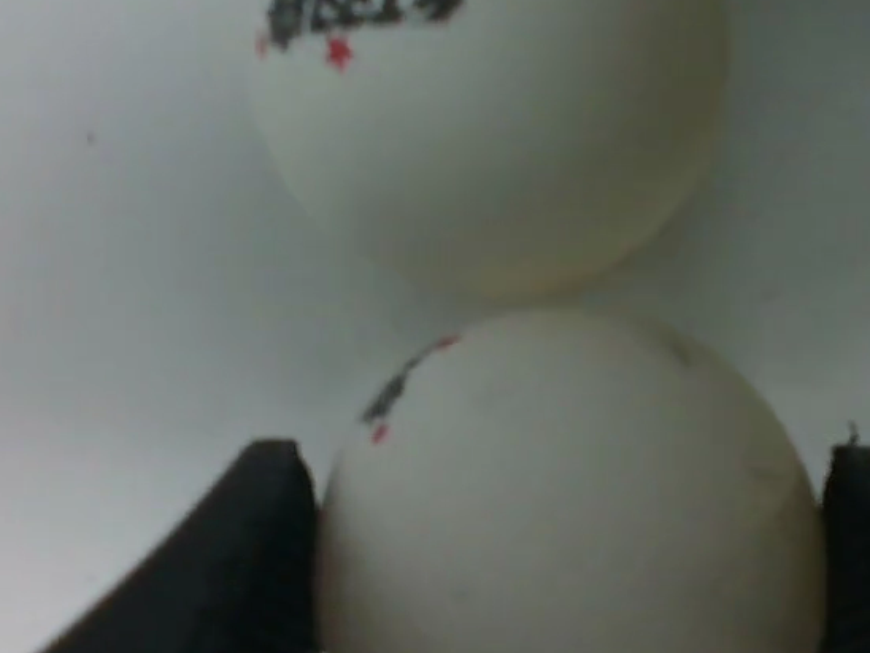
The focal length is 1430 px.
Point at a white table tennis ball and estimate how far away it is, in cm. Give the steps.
Position in the image: (570, 517)
Edge pixels: (321, 530), (821, 530)
Size in the image = 821 - 321 = 500 px
Actual size ≈ 3.7 cm
Distance from the camera = focal length · actual size / size in the image = 1430 · 3.7 / 500 = 10.6 cm
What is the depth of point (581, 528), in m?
0.10
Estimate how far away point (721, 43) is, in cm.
11.0
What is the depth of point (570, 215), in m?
0.10
